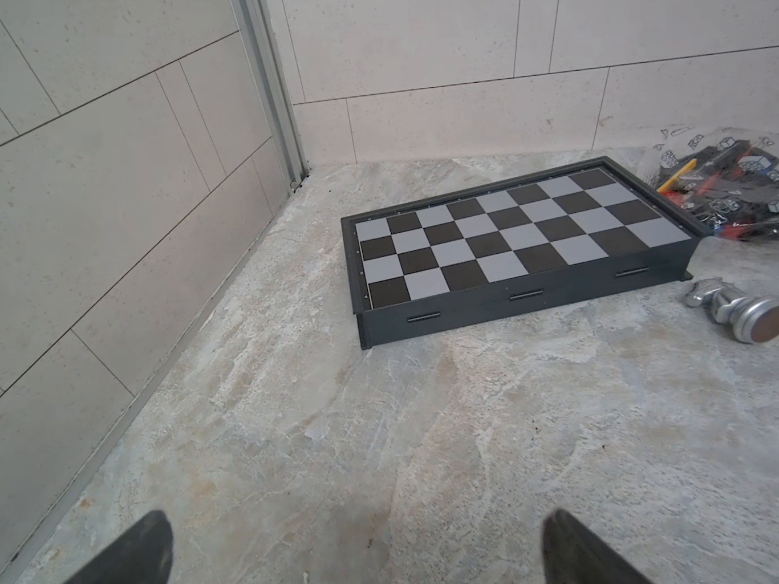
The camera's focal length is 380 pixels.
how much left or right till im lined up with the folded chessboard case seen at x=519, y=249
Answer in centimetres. right: 12.6 cm
